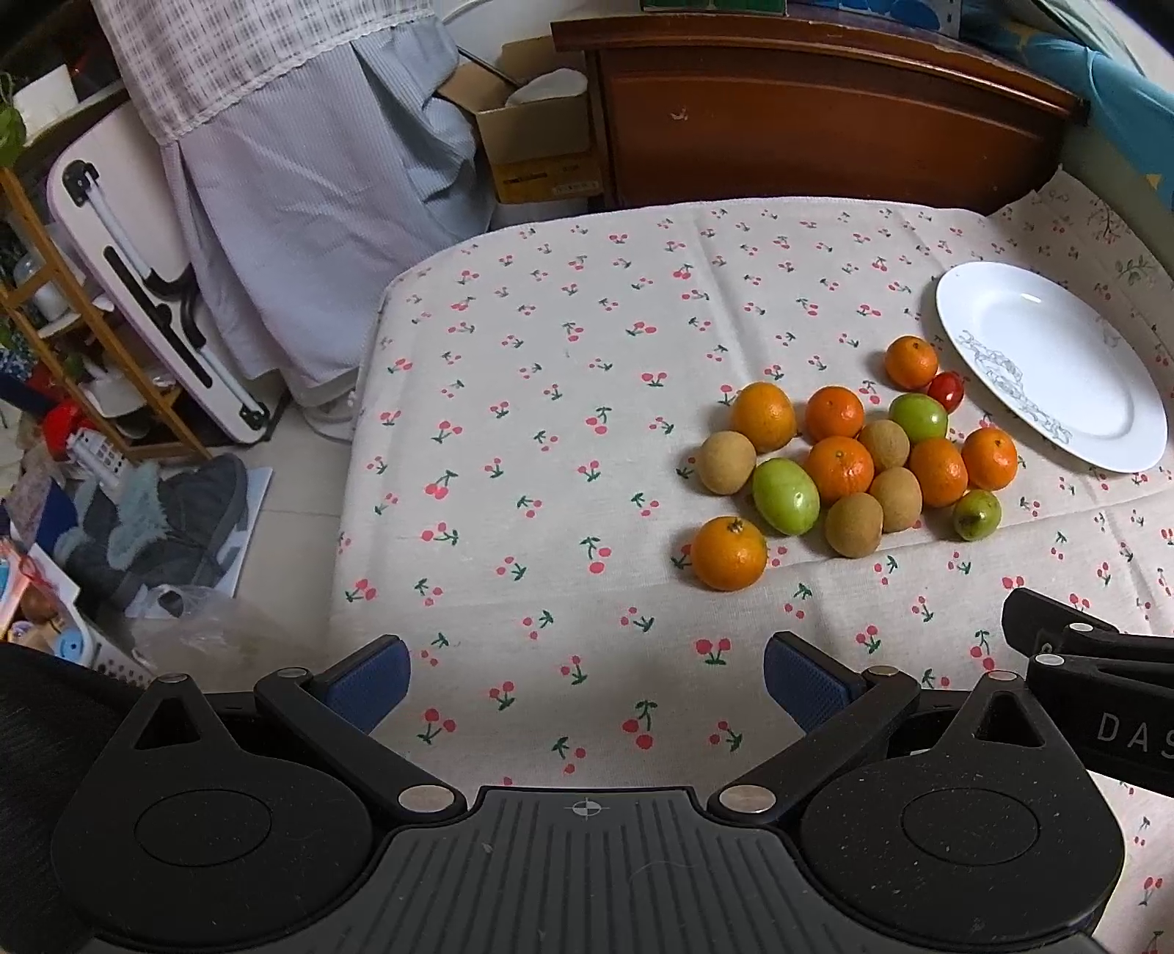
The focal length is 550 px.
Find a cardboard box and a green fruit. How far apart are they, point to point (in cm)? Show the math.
Cardboard box: at (540, 153), depth: about 52.1 cm
Green fruit: at (784, 492), depth: about 22.0 cm
Difference in the image plane: about 41.3 cm
Depth difference = 52.1 - 22.0 = 30.1 cm
Distance = sqrt(difference in the image plane^2 + depth difference^2) = sqrt(41.3^2 + 30.1^2) = 51.1 cm
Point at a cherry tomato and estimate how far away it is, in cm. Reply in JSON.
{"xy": [947, 389], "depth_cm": 24.7}
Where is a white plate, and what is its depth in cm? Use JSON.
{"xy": [1037, 346], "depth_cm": 27.3}
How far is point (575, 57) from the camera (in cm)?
61.0
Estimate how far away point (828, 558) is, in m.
0.222
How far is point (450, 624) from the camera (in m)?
0.227
